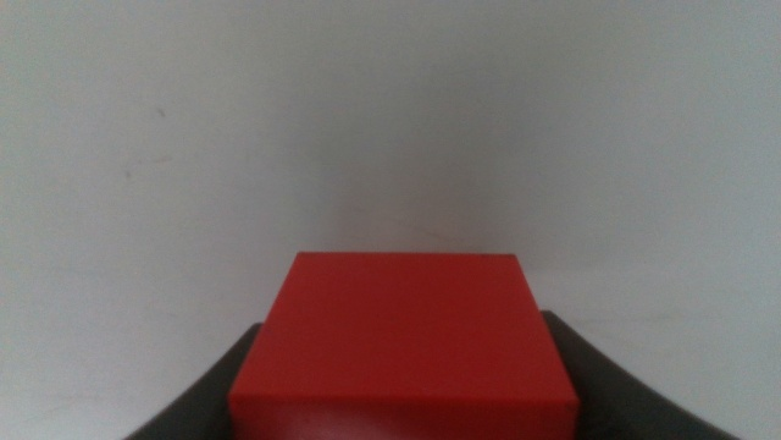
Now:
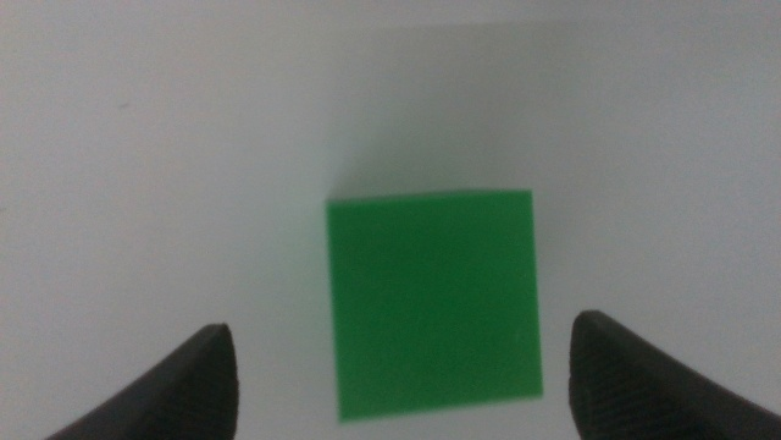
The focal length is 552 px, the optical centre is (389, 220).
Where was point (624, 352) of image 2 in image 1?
on the gripper
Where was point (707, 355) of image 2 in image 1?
out of view
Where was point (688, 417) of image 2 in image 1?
on the gripper
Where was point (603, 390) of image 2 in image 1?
on the gripper
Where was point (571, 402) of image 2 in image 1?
on the gripper
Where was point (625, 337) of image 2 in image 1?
on the gripper
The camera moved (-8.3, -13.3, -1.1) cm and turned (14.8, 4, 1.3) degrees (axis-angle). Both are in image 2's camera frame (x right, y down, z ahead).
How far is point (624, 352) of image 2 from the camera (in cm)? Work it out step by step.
In image 1: it moves with the camera, so can't triangulate
Depth by eye ≈ 9.6 cm
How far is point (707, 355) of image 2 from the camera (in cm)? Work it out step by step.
In image 1: out of view, so can't triangulate
Depth by eye ≈ 20.3 cm
